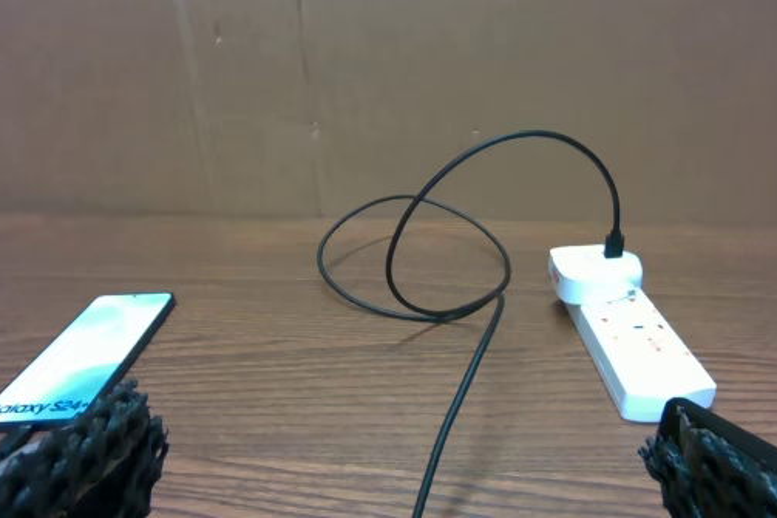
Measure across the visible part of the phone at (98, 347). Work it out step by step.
Actual size ≈ 15.5 cm
Opposite edges: (18, 426), (155, 292)
Apparent size = √((155 − 18)² + (426 − 292)²) = 192 px
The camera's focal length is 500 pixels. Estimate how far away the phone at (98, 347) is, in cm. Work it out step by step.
Distance = focal length × actual size ÷ apparent size = 500 × 15.5 ÷ 192 = 40.4 cm
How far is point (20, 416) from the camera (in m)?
0.334
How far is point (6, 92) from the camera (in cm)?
62.5
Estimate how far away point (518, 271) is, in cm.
51.4
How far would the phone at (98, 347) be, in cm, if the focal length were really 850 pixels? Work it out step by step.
Distance = focal length × actual size ÷ apparent size = 850 × 15.5 ÷ 192 = 68.6 cm
